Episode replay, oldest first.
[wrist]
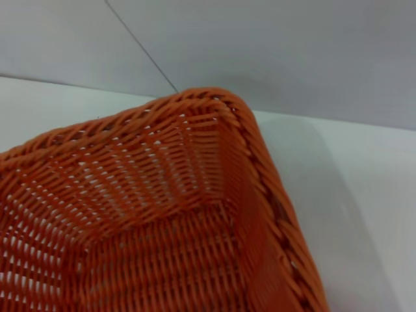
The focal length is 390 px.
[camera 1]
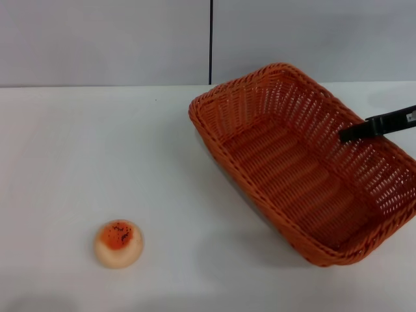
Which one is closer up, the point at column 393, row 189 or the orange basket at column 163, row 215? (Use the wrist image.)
the point at column 393, row 189

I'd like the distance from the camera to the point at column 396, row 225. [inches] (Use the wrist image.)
10.0 in

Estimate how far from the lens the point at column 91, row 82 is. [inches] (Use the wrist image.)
16.2 in

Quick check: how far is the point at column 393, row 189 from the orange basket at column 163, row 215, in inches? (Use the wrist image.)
6.7 in

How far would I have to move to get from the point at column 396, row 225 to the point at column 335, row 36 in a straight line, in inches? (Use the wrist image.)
5.0 in

